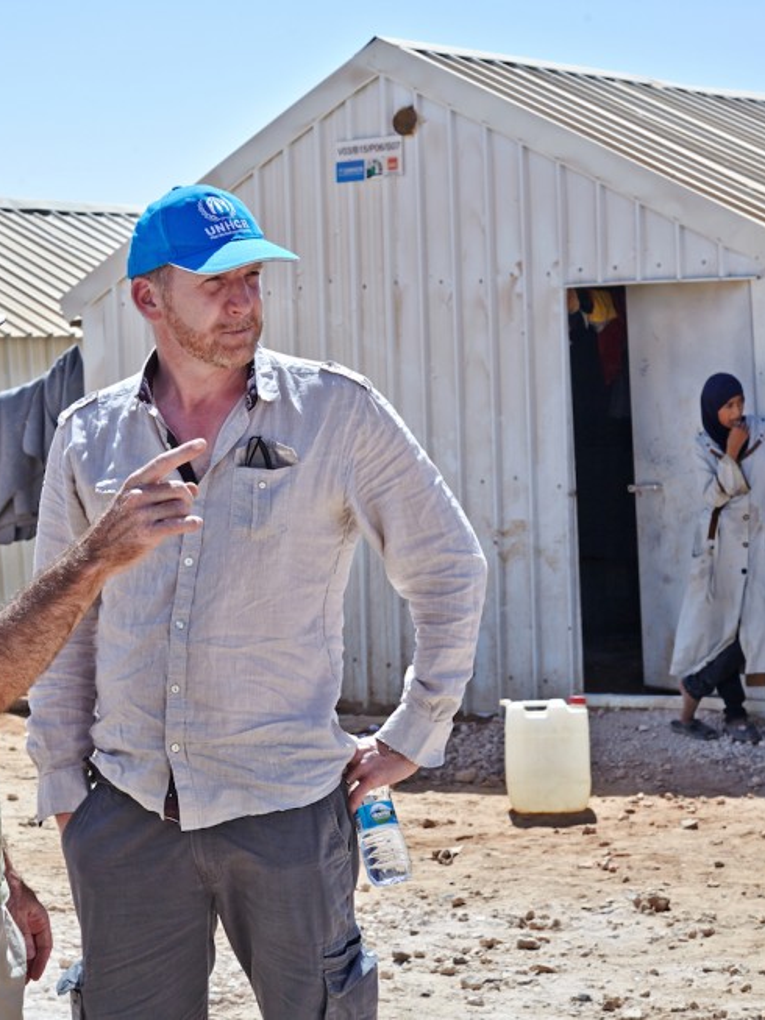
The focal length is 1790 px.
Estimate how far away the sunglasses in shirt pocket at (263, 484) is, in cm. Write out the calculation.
Opposite edges: (283, 442), (249, 533)
Actual size ≈ 17.9 cm
Size in the image = √((283 - 249)² + (533 - 442)²) = 97 px
Depth = focal length · actual size / size in the image = 1790 · 17.9 / 97 = 330.3 cm
